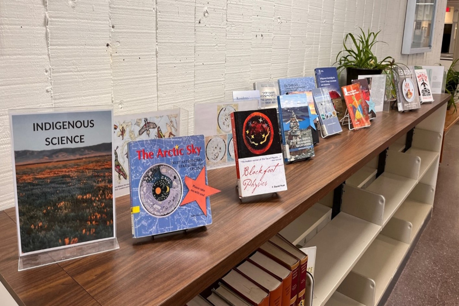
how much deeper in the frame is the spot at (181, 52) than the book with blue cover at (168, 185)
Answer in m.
0.37 m
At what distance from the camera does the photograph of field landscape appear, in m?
1.13 m
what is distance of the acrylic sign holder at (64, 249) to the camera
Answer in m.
1.17 m
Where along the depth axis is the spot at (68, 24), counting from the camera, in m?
1.30 m
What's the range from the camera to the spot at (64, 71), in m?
1.32 m
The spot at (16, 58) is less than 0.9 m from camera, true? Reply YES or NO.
NO
